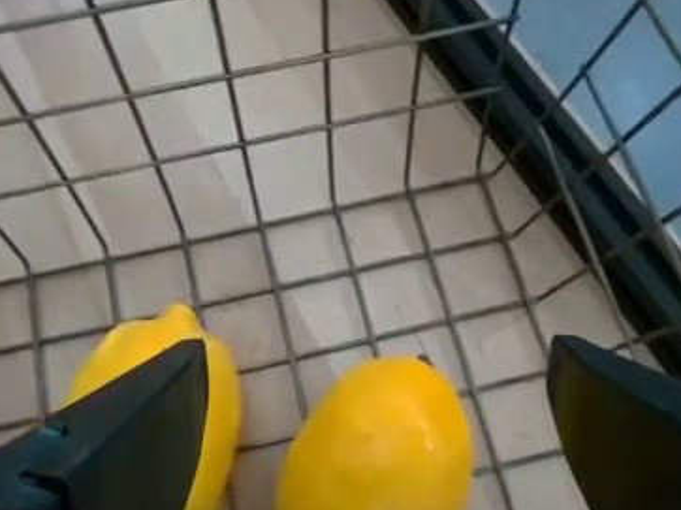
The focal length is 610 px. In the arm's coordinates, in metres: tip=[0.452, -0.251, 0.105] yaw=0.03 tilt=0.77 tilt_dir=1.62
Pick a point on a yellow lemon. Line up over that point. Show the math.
Yellow lemon: pixel (377, 467)
Going straight down, the gripper lands at: (360, 412)
Error right in the picture ≈ 0.004 m
Error up in the picture ≈ -0.013 m
Picture right, in the arm's axes = (cos(yaw), sin(yaw)) = (cos(0.03), sin(0.03)) = (1.000, 0.030)
Picture up, in the arm's axes = (-sin(yaw), cos(yaw)) = (-0.030, 1.000)
Move = error right × picture right + error up × picture up = 0.004 × (1.000, 0.030) + (-0.013) × (-0.030, 1.000) = (0.004, -0.013) m
Goal = tip + move = (0.452, -0.251) + (0.004, -0.013) = (0.456, -0.264) m
Length of the move = √(0.004² + (-0.013)²) = 0.014 m
Lined up before moving (within 0.02 m)? 0.014 < 0.02, so yes
